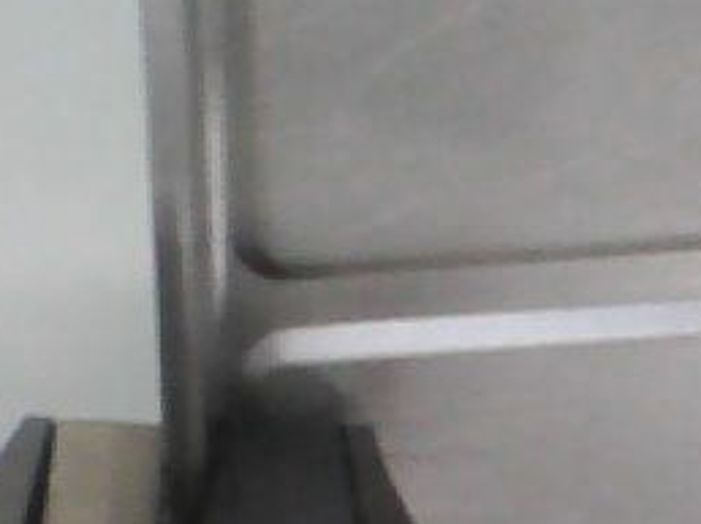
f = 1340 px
Operator: So how far away from us is the spot at pixel x=615, y=12 in this picture? Use metres.
Robot: 0.11
Operator: i need the depth for the shiny silver metal tray at x=634, y=77
Use metres.
Robot: 0.12
Operator: how far the shiny silver metal tray at x=634, y=77 from the spot at pixel x=433, y=484
Use metres.
Robot: 0.04
Operator: i need the depth for the spot at pixel x=468, y=327
Use metres.
Robot: 0.12
Operator: How far is the spot at pixel x=262, y=145 from me, looking through this camera? Use metres.
Robot: 0.11
